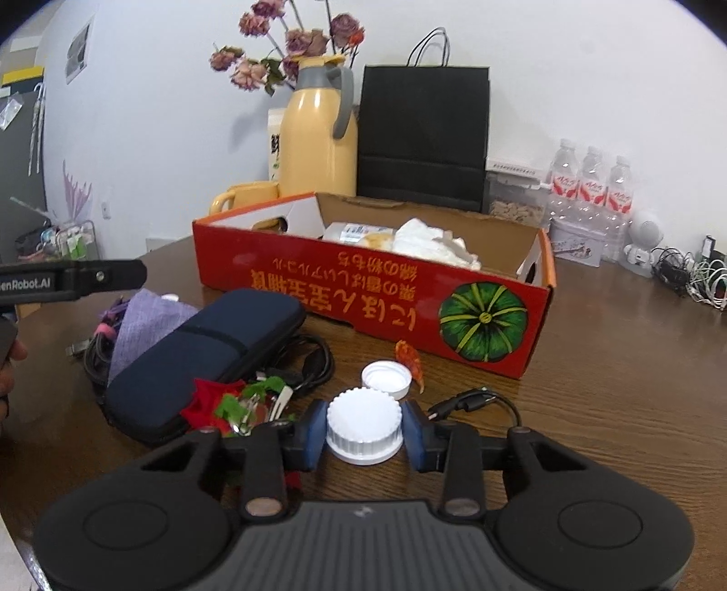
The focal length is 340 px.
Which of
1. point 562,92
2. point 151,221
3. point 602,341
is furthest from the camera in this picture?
point 151,221

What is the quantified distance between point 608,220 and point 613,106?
0.26 metres

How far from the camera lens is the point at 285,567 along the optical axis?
0.133 ft

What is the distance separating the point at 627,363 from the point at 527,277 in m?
0.14

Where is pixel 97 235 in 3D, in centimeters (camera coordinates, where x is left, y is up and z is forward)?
(139.4, 48.2, 129.7)

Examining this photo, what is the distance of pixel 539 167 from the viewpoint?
1.909ft

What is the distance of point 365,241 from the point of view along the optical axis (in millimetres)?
288

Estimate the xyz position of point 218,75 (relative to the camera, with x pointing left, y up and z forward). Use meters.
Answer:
(0.441, 0.760, 0.731)

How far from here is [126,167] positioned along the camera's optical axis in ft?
3.36

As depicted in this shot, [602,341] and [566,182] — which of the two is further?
[566,182]

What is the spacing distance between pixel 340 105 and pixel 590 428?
1.707 ft

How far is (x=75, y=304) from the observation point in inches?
11.76

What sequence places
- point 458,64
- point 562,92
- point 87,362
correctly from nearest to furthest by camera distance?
point 87,362 → point 562,92 → point 458,64

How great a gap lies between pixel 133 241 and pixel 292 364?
4.677ft

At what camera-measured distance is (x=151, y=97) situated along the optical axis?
0.84 m

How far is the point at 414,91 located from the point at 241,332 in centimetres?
58.2

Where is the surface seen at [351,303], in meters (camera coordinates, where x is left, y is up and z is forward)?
(0.010, 0.018, 0.255)

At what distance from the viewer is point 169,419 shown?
0.435 ft

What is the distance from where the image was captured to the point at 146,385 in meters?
0.15

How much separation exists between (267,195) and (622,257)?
2.363 feet

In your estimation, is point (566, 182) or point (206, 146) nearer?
point (566, 182)

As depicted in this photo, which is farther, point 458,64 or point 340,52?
point 458,64

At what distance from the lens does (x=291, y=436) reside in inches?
3.80
